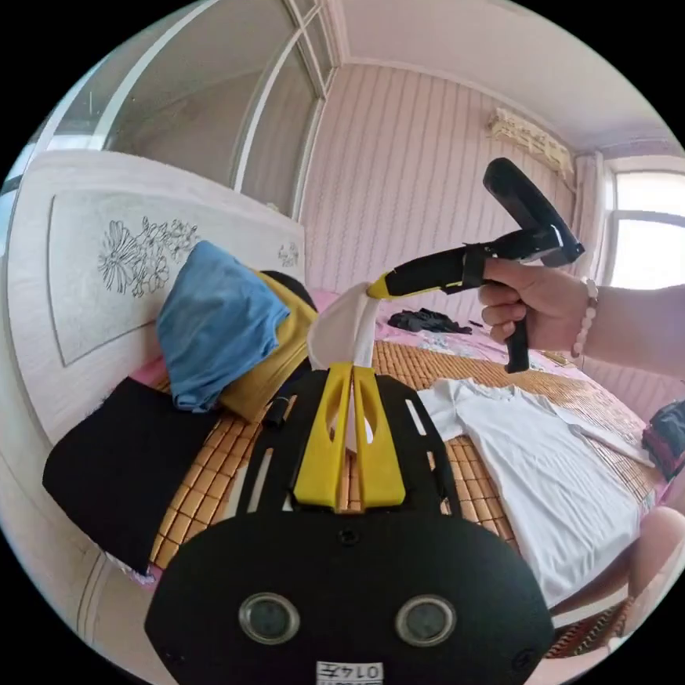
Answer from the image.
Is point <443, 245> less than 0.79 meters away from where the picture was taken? no
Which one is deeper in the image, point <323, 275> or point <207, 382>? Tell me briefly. That would be point <323, 275>.
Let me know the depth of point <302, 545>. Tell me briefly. It's about 0.039 meters away.
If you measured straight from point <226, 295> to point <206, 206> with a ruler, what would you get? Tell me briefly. Just about 0.561 meters.
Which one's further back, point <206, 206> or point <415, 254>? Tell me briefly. Point <415, 254> is the farther one.
